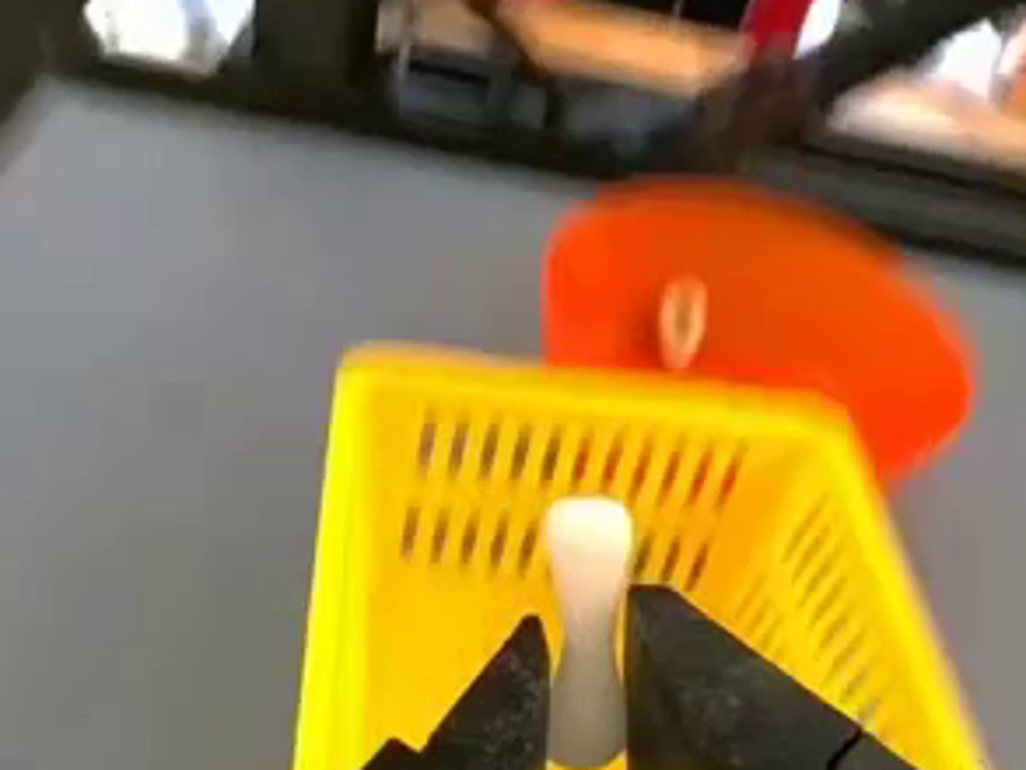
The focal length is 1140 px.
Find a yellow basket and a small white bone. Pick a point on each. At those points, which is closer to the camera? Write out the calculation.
Yellow basket: pixel (463, 474), depth ≈ 25.6 cm
Small white bone: pixel (593, 596), depth ≈ 10.0 cm
Depths: 10.0 < 25.6
Closer to the camera: small white bone
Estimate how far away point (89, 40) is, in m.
0.411
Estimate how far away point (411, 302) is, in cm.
35.2
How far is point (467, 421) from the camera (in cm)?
24.8
